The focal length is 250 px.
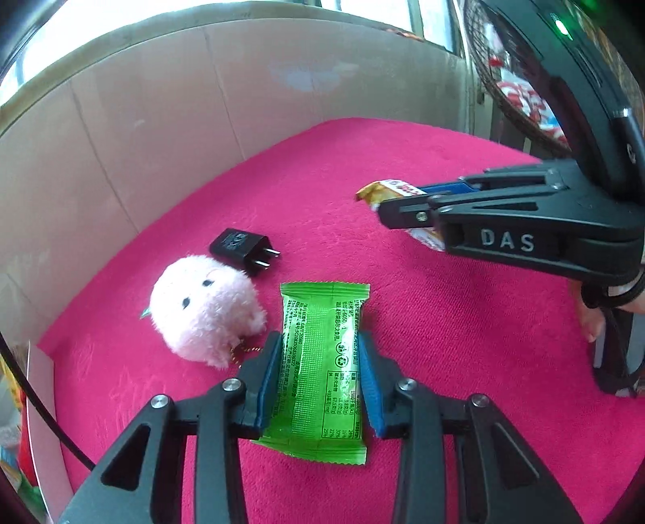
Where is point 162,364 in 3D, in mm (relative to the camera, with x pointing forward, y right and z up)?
(148, -116, -68)

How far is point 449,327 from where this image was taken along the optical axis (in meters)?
0.138

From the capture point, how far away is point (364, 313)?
0.156m

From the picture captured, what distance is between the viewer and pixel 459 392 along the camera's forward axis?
0.359 feet

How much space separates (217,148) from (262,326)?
0.318 meters

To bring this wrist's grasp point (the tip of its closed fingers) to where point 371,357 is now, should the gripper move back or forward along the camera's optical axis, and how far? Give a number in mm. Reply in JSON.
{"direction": "back", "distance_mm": 37}

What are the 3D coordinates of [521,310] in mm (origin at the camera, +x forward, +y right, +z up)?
(131, 143, -26)

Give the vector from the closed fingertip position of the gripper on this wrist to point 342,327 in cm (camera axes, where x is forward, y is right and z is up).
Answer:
(-1.3, 1.1, 0.9)

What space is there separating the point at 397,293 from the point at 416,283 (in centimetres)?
1.6

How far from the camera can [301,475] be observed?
0.095 meters

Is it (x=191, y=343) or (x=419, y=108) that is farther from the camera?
(x=419, y=108)

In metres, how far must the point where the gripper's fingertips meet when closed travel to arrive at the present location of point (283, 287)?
0.034

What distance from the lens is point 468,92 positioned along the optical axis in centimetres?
119.9

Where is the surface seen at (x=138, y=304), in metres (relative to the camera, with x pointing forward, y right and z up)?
(0.193, -0.174, -0.031)

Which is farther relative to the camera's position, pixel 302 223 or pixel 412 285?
pixel 302 223

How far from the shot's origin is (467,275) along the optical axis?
0.161 meters

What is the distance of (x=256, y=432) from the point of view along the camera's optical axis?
0.206 ft

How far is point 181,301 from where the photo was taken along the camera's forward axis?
0.125 meters

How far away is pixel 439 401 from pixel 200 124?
16.15 inches

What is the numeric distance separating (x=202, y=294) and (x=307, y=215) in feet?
0.460

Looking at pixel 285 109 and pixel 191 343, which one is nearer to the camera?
pixel 191 343

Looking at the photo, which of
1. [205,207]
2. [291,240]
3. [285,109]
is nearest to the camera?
[291,240]

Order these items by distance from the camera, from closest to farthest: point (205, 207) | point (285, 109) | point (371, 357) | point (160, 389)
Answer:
point (371, 357)
point (160, 389)
point (205, 207)
point (285, 109)

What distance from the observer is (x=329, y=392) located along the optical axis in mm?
95

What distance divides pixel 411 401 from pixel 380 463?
2.39 inches

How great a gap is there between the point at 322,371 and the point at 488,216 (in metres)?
0.095

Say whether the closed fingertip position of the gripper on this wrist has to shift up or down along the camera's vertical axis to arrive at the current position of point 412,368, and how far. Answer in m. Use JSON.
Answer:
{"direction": "down", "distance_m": 0.019}
